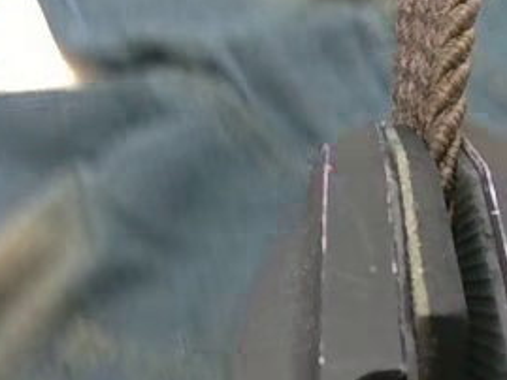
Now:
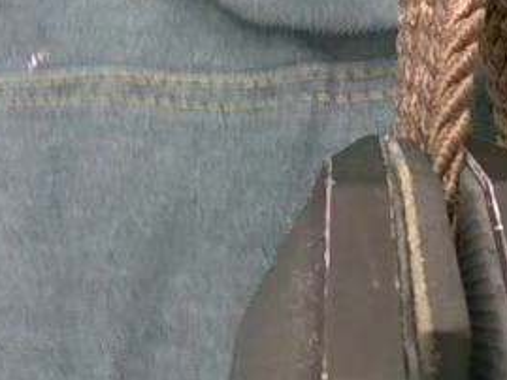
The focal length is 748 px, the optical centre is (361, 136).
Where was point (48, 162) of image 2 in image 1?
out of view
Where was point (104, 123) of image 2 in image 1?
out of view
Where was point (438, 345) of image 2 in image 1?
on the gripper
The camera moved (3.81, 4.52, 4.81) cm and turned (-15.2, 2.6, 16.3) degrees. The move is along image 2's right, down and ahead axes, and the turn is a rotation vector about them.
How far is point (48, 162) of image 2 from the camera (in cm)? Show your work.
In image 1: out of view, so can't triangulate
Depth ≈ 20.8 cm
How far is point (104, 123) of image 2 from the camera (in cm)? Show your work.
In image 1: out of view, so can't triangulate
Depth ≈ 20.6 cm
